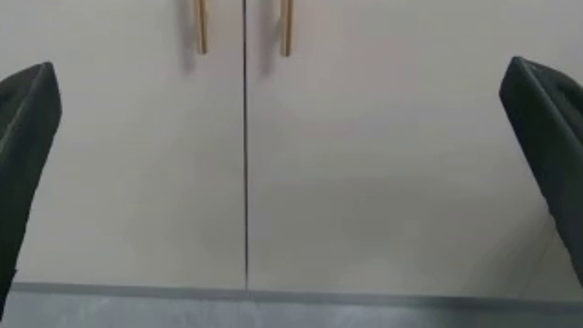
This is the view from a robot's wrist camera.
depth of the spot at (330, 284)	0.91m
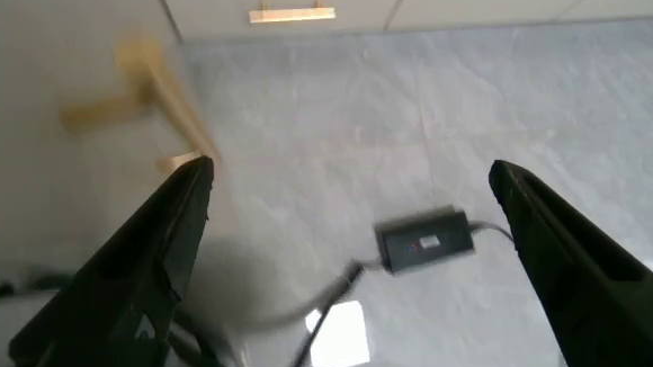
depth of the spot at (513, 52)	0.97m
